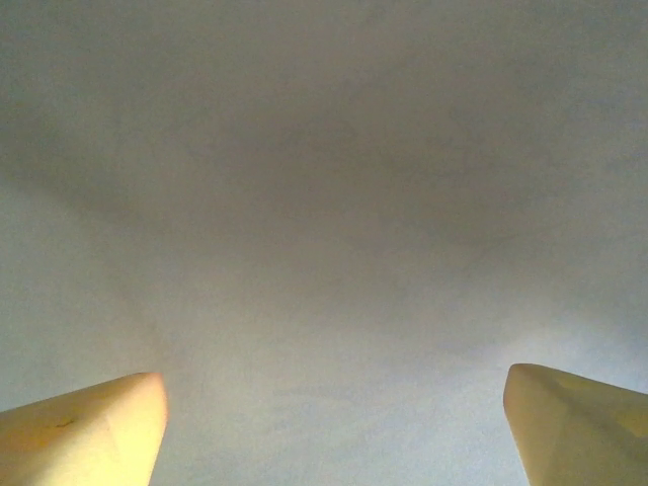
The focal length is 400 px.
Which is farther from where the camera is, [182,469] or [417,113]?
[182,469]

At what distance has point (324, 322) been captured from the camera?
99 millimetres

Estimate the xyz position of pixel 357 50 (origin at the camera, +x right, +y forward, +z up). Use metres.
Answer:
(0.006, 0.078, 0.039)

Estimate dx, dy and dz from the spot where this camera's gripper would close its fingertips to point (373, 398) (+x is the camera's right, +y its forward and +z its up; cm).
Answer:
(1.1, 1.4, -0.8)

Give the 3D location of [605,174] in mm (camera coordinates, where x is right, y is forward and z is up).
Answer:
(64, 90, 16)

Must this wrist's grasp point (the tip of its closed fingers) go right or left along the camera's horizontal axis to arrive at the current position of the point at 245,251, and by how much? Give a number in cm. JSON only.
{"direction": "left", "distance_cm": 2.1}

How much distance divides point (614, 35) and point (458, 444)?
0.110m

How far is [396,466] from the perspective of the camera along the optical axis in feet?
0.385

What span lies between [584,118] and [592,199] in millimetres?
19

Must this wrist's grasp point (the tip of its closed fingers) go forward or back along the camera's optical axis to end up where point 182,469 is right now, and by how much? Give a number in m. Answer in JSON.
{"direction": "forward", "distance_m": 0.020}

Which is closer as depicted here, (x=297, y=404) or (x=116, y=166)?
(x=116, y=166)

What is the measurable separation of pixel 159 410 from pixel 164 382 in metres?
0.012

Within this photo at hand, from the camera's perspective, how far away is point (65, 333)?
0.097 metres

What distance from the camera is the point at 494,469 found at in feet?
0.393

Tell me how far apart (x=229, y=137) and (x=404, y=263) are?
0.049 meters

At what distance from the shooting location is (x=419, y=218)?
0.091 meters

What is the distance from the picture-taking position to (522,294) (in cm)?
9.9

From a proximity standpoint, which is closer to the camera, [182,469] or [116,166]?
[116,166]

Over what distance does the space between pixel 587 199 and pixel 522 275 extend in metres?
0.023

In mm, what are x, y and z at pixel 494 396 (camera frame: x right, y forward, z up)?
(47, 110, -43)

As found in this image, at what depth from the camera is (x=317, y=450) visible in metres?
0.113

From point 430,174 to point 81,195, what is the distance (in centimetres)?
7.7

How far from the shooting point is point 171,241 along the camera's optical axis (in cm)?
9.0

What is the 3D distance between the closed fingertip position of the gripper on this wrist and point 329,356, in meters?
0.010

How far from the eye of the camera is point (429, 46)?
79 mm
